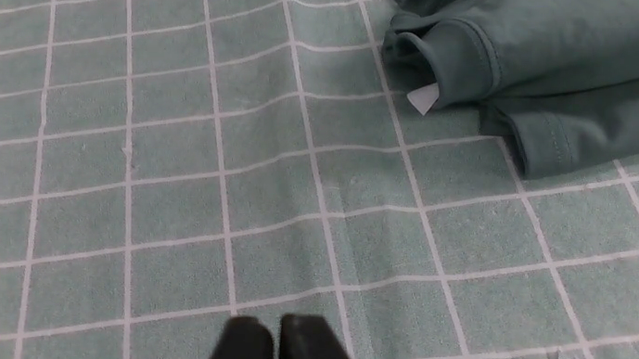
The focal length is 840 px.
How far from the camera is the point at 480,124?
0.43m

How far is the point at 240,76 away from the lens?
461mm

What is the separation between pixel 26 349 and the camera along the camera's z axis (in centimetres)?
35.9

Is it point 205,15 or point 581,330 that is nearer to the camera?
point 581,330

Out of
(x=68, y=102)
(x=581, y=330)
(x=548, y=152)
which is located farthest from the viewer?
(x=68, y=102)

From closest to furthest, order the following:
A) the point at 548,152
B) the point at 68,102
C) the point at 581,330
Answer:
the point at 581,330 < the point at 548,152 < the point at 68,102

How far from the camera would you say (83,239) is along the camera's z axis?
1.296 feet

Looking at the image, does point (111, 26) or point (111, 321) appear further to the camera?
point (111, 26)

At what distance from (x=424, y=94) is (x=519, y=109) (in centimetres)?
4.5

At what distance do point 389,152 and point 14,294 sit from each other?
0.19 metres

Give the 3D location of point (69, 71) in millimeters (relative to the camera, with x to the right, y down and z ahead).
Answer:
(-144, -62, 471)

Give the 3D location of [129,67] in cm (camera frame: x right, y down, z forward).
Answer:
(-10.9, -6.4, 47.1)

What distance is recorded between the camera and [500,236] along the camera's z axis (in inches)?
15.25

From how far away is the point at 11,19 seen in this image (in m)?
0.50

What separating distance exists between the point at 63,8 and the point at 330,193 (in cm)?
22.5

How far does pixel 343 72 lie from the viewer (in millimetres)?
461

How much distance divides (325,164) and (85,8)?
20.1 cm

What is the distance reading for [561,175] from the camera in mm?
408

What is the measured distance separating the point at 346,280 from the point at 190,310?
7.0 centimetres

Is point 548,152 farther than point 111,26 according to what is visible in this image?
No

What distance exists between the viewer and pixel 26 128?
442 millimetres

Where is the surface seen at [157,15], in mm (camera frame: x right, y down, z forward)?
(-98, -100, 501)

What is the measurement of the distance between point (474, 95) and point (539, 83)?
34 millimetres
